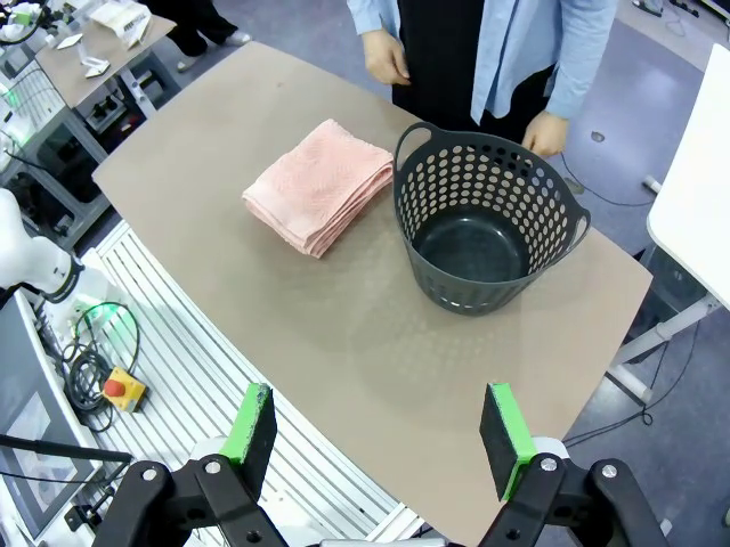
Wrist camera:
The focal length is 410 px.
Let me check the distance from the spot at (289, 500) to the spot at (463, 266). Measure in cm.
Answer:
That's roughly 54.9 centimeters.
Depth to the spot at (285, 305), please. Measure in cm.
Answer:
Roughly 70.6 centimeters.
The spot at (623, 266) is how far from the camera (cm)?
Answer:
67.3 centimeters from the camera.
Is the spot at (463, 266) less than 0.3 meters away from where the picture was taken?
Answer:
No.
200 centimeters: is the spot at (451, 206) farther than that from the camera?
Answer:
No.
